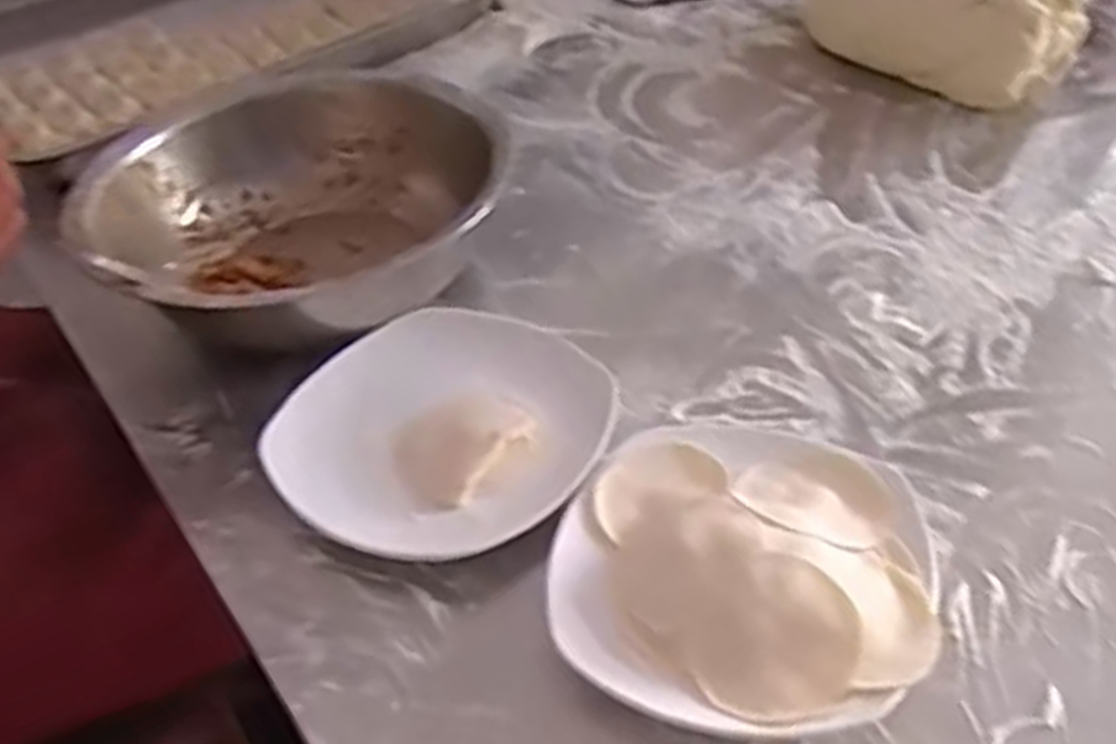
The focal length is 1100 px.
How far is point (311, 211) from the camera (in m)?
0.687
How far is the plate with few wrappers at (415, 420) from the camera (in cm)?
62.6
